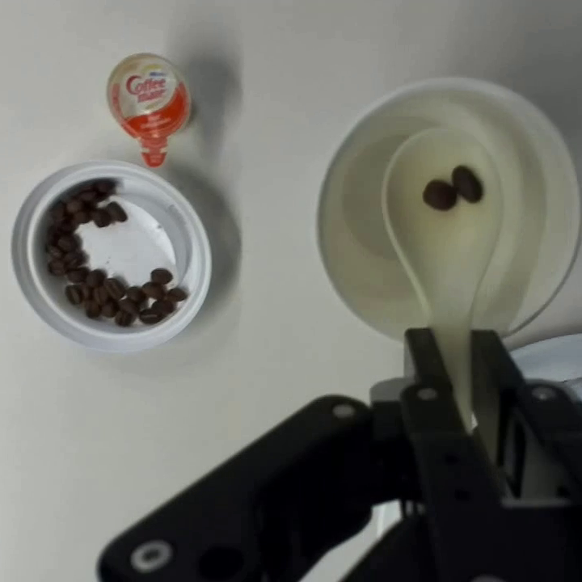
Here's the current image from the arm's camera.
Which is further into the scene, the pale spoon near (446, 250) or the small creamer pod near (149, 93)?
small creamer pod
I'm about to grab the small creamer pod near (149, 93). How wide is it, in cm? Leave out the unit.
3.4
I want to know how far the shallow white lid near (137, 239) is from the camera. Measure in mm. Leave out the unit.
298
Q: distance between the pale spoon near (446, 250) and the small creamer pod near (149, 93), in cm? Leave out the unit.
15.6
